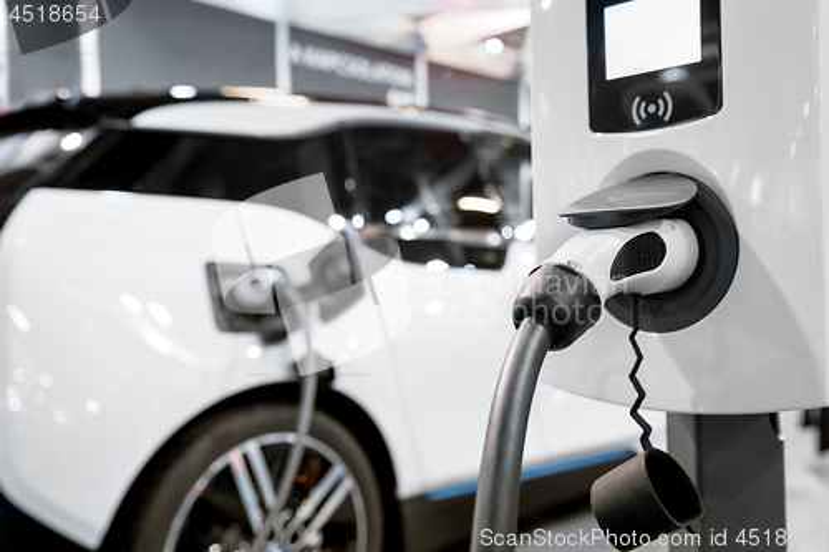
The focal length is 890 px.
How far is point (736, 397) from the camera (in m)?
0.78
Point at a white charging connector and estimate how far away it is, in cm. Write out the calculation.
Location: (634, 257)
Edges: (547, 262), (698, 252)
Apparent size = sqrt((698 - 547)**2 + (262 - 252)**2) = 151 px
Real size ~ 12.8 cm
Depth = focal length * real size / apparent size = 890 * 12.8 / 151 = 75.4 cm
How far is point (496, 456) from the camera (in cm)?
67.8
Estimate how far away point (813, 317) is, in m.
0.76
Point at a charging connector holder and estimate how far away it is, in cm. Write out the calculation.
Location: (677, 208)
Edges: (629, 181), (712, 310)
Apparent size = sqrt((712 - 629)**2 + (310 - 181)**2) = 153 px
Real size ~ 13.3 cm
Depth = focal length * real size / apparent size = 890 * 13.3 / 153 = 77.4 cm
